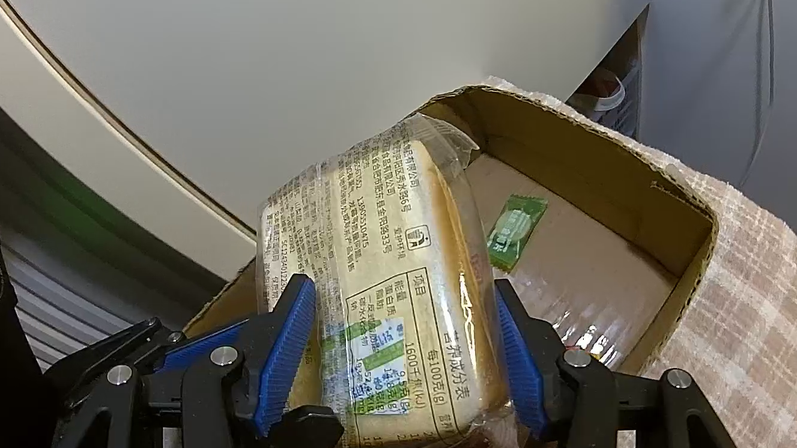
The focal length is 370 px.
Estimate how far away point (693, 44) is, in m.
0.41
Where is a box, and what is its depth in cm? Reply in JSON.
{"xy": [621, 230], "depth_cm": 16.7}
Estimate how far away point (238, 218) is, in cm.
24.3
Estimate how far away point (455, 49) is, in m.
0.28
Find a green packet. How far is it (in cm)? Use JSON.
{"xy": [521, 214], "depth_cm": 20.0}
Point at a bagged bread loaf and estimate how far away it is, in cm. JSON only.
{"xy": [381, 221], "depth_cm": 11.5}
